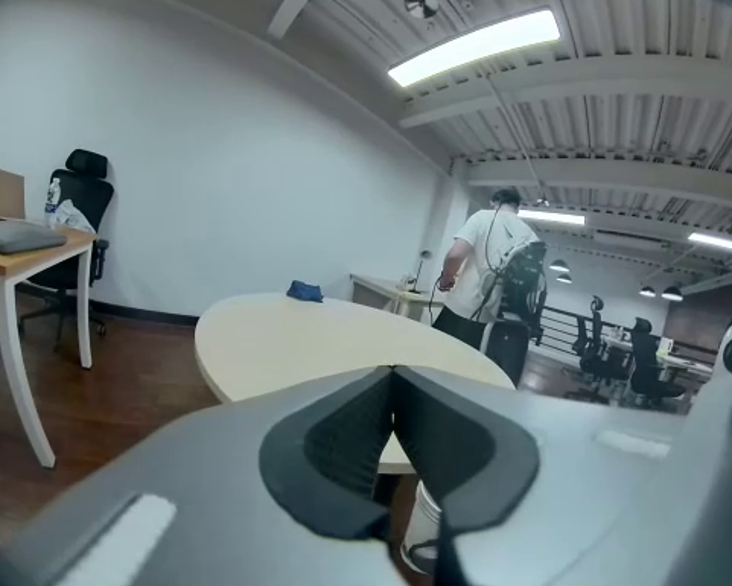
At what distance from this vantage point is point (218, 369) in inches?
14.76

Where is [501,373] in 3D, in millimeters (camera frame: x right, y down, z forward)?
(429, 276, 660)

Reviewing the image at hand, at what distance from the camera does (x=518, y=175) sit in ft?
7.780

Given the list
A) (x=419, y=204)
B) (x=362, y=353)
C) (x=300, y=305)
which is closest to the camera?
(x=362, y=353)

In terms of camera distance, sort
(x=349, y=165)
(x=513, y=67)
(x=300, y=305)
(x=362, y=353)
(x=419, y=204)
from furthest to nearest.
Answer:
(x=419, y=204), (x=349, y=165), (x=513, y=67), (x=300, y=305), (x=362, y=353)

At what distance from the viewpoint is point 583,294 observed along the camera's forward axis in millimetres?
3335

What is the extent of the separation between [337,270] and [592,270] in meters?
4.709

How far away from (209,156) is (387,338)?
188.9 centimetres

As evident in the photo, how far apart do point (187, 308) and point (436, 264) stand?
291.6 centimetres

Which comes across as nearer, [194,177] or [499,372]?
[499,372]

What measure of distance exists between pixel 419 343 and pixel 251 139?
1990 millimetres

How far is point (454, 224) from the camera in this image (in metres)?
3.082

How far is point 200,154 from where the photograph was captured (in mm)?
1396

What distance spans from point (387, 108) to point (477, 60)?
57.10 inches

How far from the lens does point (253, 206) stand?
179.7 cm

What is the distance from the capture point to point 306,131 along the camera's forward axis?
5.877 feet

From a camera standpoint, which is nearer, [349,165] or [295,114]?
[295,114]

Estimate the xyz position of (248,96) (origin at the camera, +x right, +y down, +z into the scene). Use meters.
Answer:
(-1.030, -1.557, 1.395)

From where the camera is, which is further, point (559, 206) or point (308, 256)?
point (559, 206)

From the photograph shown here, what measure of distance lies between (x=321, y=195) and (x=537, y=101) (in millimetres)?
2330

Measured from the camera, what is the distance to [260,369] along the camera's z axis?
0.426 m

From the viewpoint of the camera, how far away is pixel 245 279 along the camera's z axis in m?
1.971

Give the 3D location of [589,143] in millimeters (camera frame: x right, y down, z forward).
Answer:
(2437, -1573, 1469)
